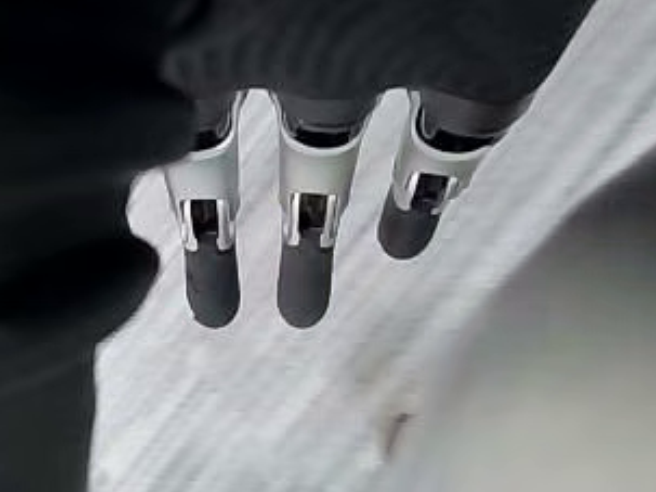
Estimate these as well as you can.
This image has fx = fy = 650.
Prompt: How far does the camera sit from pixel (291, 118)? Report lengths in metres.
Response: 0.111

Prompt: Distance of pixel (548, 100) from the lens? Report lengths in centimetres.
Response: 56.9

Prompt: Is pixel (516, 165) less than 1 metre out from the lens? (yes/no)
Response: Yes.

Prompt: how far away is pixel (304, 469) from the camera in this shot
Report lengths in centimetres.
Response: 54.1

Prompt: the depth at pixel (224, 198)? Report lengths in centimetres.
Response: 13.2

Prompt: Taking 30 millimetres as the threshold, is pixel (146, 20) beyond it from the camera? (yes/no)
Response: Yes.

